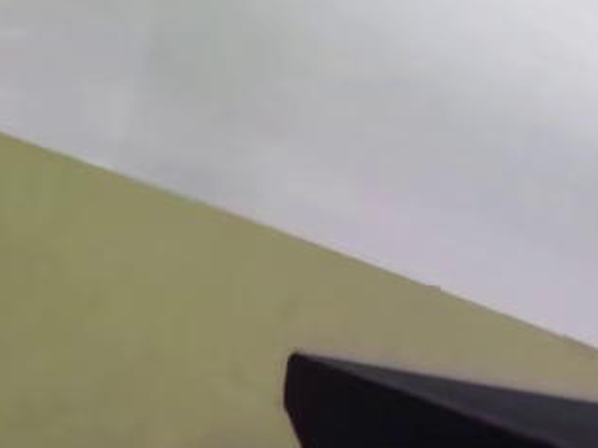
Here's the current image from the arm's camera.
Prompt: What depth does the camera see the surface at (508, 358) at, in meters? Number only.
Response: 0.520

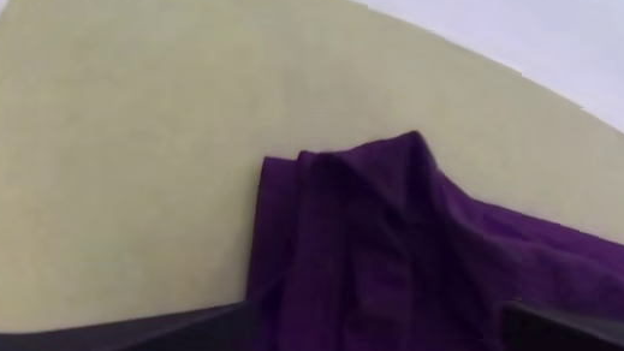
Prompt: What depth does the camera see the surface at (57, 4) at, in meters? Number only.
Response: 0.208

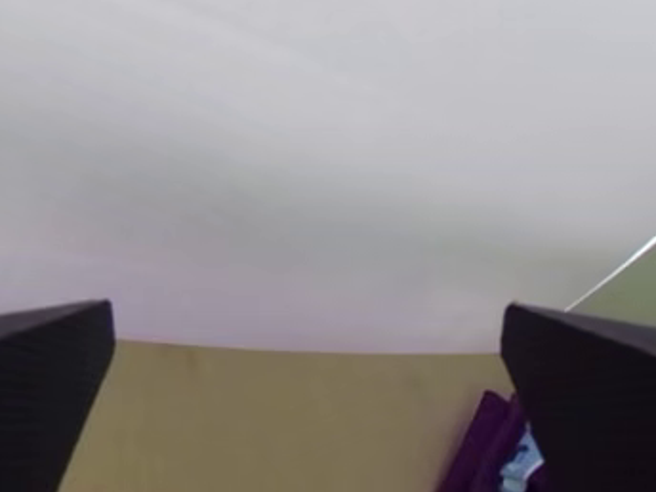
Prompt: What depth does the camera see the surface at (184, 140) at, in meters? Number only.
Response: 0.565

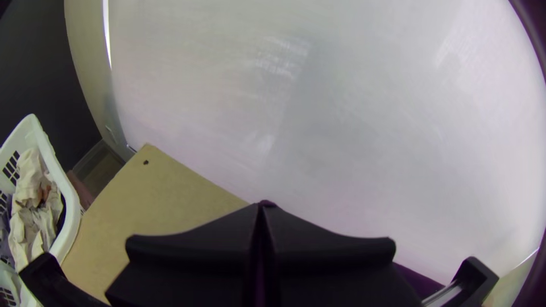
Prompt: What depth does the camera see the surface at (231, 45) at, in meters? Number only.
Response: 0.229

